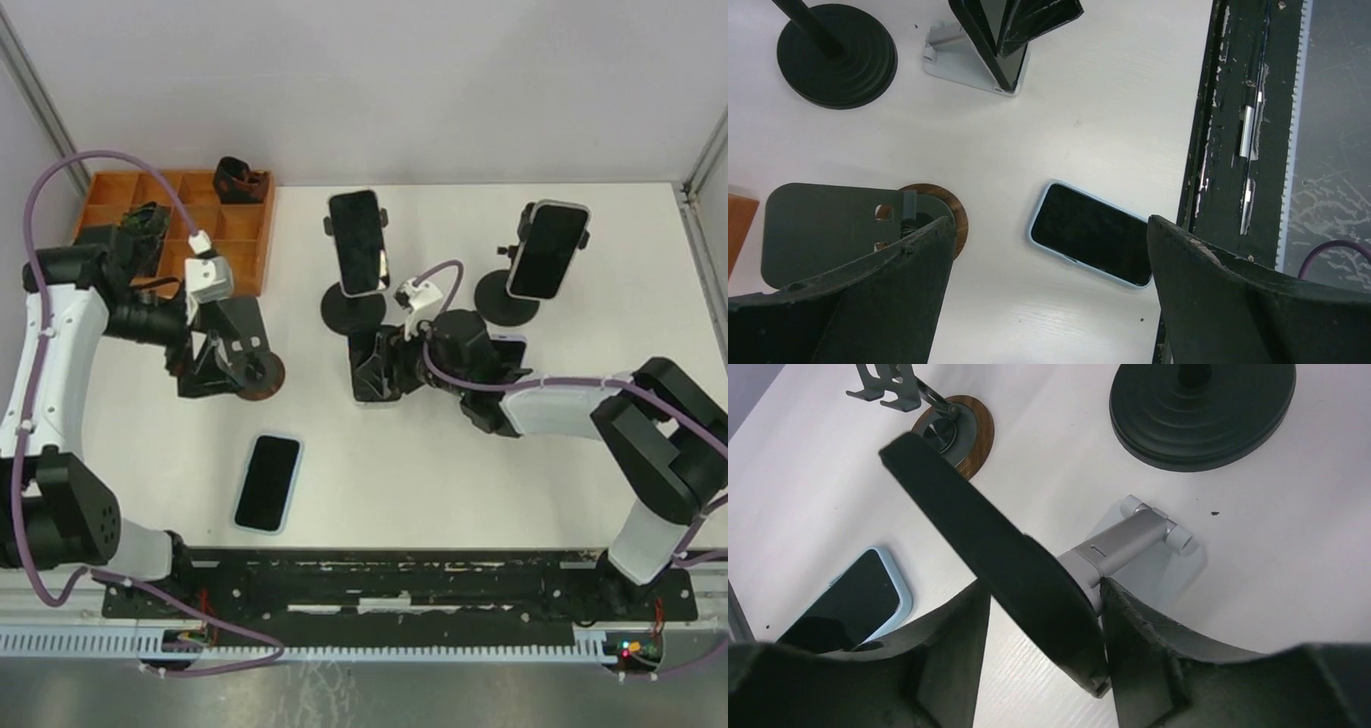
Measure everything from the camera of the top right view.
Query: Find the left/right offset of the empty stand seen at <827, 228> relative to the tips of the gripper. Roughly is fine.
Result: It's 15 cm left.
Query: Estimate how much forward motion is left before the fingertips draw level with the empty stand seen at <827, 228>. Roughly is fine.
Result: 4 cm or so.
